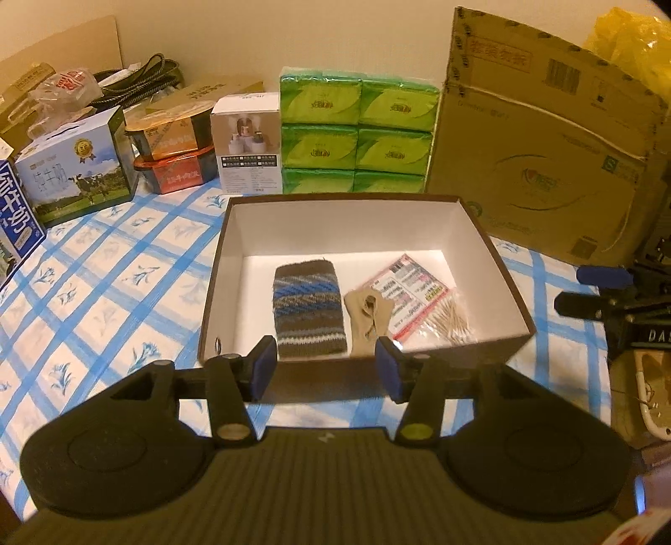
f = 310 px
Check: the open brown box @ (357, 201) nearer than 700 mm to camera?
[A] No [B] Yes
[B] Yes
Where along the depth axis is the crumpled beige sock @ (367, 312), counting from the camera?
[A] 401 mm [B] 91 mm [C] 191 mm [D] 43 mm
[A] 401 mm
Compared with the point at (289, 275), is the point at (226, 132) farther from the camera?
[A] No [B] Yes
[B] Yes
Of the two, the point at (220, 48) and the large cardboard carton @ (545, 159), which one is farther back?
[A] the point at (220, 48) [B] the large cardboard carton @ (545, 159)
[A] the point at (220, 48)
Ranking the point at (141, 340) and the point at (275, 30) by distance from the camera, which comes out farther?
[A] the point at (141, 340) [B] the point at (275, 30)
[B] the point at (275, 30)
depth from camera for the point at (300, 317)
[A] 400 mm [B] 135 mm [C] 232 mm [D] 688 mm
[A] 400 mm
